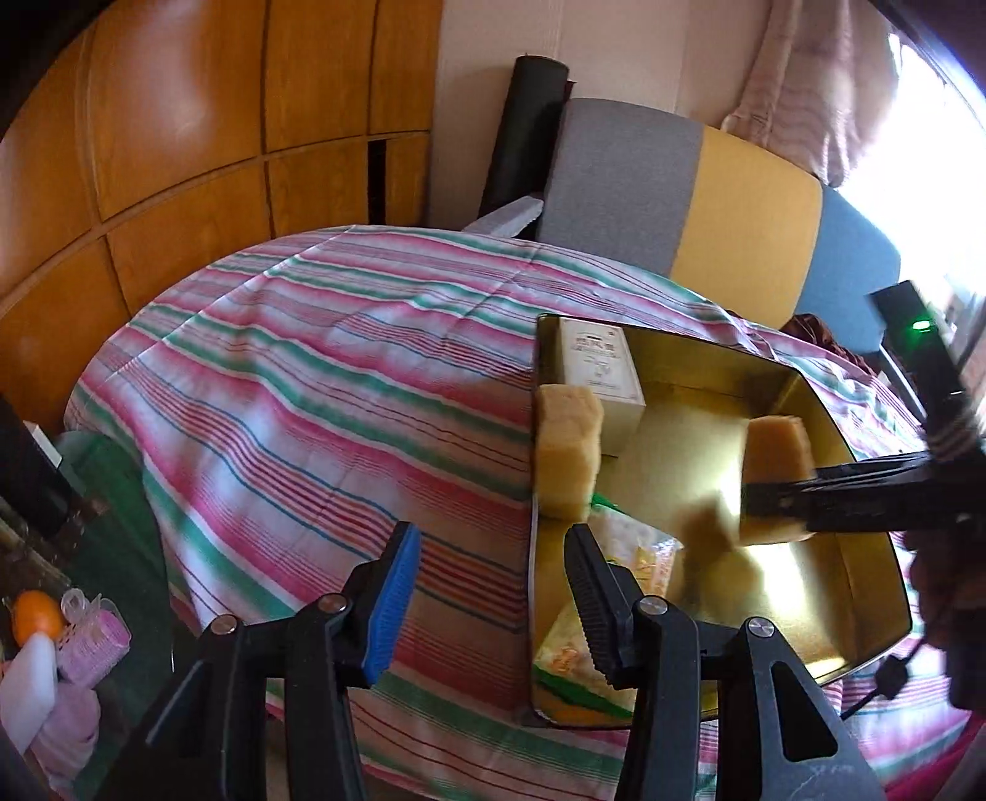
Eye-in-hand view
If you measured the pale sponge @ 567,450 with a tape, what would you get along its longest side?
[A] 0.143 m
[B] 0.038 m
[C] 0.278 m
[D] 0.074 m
D
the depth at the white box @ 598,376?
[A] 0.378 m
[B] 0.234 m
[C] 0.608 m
B
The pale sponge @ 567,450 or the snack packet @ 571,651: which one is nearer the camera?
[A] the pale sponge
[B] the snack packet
B
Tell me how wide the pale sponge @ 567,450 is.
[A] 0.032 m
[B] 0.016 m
A
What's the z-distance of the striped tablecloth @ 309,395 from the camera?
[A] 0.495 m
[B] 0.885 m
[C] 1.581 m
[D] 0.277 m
D
